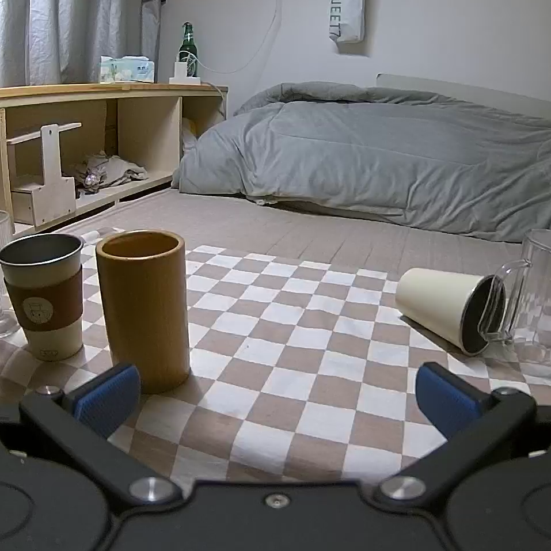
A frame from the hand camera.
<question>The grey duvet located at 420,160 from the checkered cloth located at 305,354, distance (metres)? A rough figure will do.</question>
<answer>0.87 metres</answer>
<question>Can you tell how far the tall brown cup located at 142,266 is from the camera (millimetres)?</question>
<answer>296 millimetres</answer>
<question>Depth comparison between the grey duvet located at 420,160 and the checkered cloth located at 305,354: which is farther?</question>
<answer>the grey duvet</answer>
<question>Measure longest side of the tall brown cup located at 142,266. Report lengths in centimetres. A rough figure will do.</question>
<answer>14 centimetres</answer>
